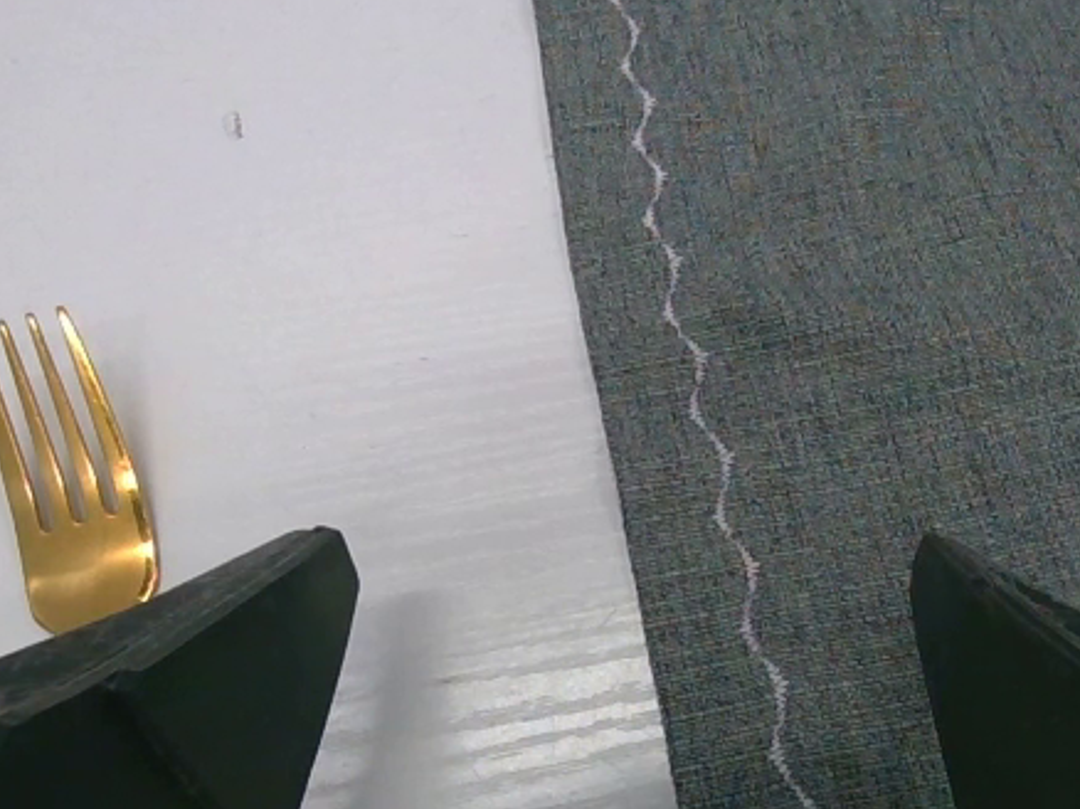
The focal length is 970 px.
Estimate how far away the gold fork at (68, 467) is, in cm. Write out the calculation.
True size ≈ 2.3 cm
Endpoints: (4, 482), (129, 454)
Apparent size = √((129 - 4)² + (482 - 454)²) = 128 px
Distance from the camera = focal length · true size / apparent size = 970 · 2.3 / 128 = 17.4 cm
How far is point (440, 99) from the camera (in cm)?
21.7
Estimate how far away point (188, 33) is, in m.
0.22
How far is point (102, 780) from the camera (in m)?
0.09
